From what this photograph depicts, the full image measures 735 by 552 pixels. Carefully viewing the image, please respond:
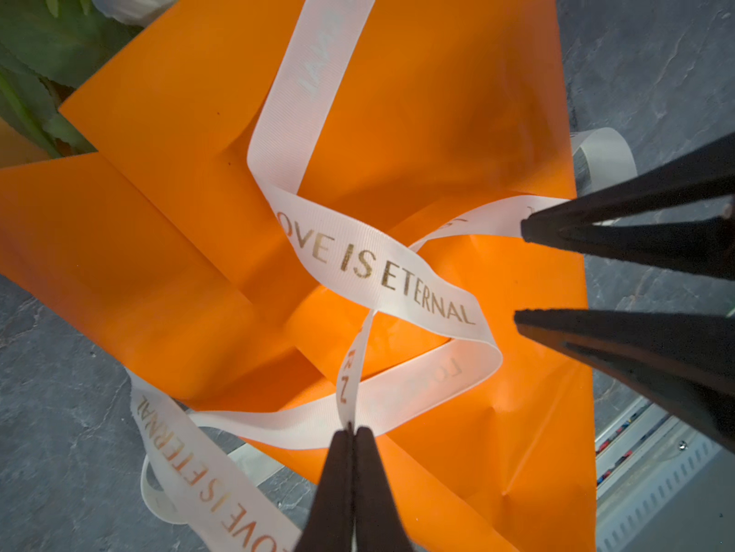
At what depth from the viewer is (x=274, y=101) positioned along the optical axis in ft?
0.417

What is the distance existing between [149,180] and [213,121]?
33 millimetres

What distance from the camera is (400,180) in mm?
161

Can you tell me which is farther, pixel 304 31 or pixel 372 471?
pixel 304 31

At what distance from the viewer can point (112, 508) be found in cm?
18.1

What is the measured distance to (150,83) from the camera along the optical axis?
10.9 cm

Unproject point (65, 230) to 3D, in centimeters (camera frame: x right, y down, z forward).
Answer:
(-11.9, -1.6, 11.3)

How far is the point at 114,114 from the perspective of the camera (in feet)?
0.351

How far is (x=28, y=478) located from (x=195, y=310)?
14.7 cm

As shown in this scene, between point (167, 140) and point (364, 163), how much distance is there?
8.4 centimetres

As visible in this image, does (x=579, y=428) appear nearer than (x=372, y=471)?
No

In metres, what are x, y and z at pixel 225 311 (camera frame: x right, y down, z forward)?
(-0.070, 0.016, 0.147)

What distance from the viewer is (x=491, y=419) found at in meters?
0.202

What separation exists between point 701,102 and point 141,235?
1.368ft

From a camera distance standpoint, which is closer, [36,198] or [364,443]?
[364,443]

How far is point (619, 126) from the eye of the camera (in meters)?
0.253

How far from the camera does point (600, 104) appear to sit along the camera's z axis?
24.4 centimetres

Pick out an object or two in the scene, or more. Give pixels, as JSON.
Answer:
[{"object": "cream ribbon", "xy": [377, 267]}]
